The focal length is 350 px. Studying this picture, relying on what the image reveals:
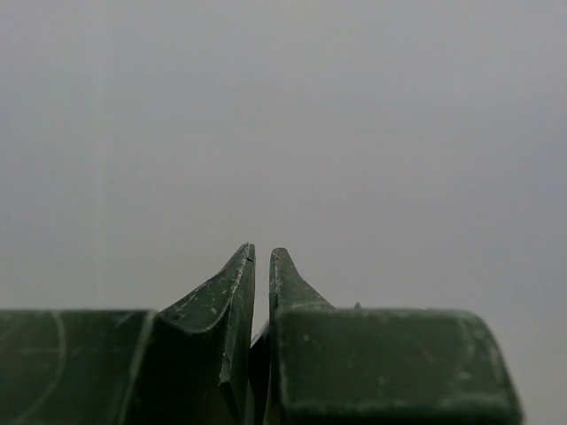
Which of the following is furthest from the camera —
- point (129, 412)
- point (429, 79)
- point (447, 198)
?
point (447, 198)

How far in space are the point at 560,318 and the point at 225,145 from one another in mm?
587

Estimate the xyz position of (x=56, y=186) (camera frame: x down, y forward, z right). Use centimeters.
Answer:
(-3.6, 41.6, -26.6)

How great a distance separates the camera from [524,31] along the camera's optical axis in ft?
1.370

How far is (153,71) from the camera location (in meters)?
0.395

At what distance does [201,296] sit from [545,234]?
1.913 feet

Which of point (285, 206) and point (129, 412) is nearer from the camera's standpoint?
point (129, 412)

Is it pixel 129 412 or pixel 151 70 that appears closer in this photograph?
pixel 129 412

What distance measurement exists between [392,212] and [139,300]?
36.1 centimetres

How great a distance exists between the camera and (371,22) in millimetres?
402

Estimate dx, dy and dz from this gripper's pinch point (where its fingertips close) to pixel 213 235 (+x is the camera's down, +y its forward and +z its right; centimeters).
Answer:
(0.9, 30.4, -7.6)

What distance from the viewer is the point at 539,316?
1.789ft

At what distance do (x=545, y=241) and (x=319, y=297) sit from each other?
1.857ft

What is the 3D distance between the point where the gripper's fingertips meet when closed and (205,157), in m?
0.301

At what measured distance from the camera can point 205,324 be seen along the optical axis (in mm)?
67

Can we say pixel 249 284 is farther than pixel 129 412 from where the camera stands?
Yes

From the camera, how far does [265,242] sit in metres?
0.463

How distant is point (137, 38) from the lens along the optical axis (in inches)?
15.17

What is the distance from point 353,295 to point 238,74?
0.332 meters

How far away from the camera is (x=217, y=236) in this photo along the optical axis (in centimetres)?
45.4

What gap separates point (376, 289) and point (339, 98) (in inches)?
10.59

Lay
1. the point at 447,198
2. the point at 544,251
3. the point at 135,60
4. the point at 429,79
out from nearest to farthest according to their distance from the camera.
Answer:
the point at 135,60, the point at 429,79, the point at 447,198, the point at 544,251

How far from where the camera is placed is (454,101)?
43.7 centimetres

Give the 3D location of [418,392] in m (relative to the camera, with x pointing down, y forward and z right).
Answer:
(0.015, 0.030, 0.012)

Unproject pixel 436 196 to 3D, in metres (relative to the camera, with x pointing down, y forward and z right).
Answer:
(-0.027, 0.470, 0.216)

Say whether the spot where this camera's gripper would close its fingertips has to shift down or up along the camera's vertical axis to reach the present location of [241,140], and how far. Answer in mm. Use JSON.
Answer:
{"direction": "up", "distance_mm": 109}

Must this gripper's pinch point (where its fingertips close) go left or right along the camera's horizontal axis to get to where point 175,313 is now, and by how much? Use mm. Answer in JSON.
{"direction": "left", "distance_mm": 17}
